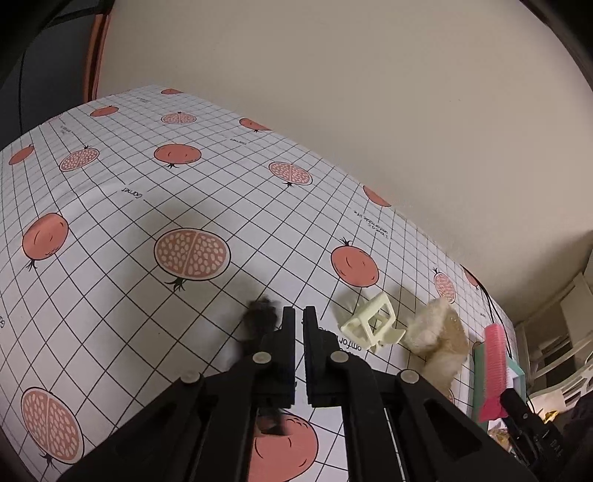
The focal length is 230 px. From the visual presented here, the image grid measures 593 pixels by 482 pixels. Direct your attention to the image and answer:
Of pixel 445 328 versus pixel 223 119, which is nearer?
pixel 445 328

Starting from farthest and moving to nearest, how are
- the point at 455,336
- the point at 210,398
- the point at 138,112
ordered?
the point at 138,112 → the point at 455,336 → the point at 210,398

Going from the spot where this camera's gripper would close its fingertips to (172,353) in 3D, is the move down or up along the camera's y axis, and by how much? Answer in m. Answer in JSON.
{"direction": "down", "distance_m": 0.037}

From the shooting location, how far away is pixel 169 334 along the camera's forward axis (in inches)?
5.73

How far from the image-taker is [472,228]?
39.8 centimetres

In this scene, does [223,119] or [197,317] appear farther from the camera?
[223,119]

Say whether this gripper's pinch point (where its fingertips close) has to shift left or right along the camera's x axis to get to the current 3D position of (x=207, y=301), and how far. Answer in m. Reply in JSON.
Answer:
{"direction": "left", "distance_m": 0.072}

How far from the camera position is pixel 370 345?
18.4cm

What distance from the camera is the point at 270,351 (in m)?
0.086

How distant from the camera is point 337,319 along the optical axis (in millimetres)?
215

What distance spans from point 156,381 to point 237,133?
40.5 centimetres

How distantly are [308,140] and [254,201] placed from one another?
24.8cm

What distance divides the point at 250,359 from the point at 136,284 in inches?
5.50

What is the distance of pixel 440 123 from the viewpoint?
1.044ft

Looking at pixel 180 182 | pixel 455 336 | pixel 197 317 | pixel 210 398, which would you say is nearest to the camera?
pixel 210 398

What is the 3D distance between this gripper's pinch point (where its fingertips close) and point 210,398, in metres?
0.076

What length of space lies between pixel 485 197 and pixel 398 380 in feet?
1.621

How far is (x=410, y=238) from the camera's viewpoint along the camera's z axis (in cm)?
37.7

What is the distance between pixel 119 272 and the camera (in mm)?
153

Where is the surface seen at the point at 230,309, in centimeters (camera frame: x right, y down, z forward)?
(-5.4, 4.5, 18.0)

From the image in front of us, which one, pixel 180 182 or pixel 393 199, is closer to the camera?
pixel 180 182

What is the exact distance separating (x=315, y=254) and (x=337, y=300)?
59 mm

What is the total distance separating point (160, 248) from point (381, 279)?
0.256 metres

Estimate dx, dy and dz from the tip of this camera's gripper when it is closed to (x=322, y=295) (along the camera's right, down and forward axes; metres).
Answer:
(0.027, 0.006, 0.095)

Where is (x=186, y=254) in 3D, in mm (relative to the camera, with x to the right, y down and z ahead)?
(-101, -1, 193)

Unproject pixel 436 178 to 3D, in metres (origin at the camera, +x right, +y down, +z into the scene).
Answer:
(0.289, -0.156, 0.383)

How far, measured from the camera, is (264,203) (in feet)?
0.908
